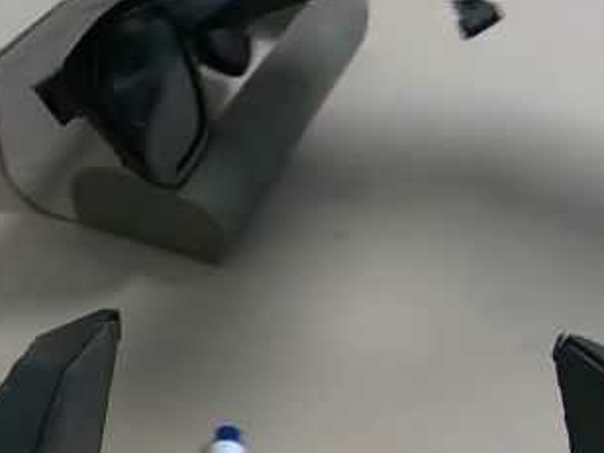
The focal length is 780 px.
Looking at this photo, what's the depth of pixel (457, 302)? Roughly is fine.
approximately 25 centimeters

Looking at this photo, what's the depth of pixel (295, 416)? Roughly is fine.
approximately 22 centimeters

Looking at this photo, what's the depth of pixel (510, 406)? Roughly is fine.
approximately 22 centimeters

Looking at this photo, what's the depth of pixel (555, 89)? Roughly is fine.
approximately 34 centimeters

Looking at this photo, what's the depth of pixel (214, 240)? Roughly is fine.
approximately 25 centimeters

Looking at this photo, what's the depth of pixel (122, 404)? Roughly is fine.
approximately 22 centimeters

